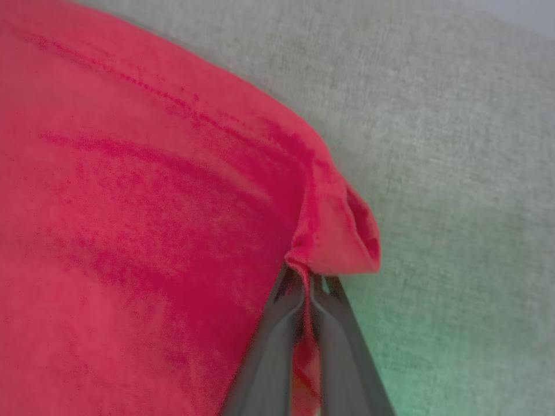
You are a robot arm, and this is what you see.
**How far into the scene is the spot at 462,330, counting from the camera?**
11 cm

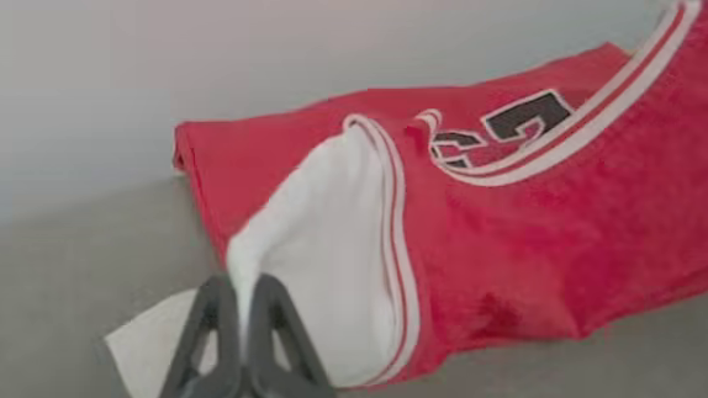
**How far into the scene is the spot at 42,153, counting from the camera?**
43 cm

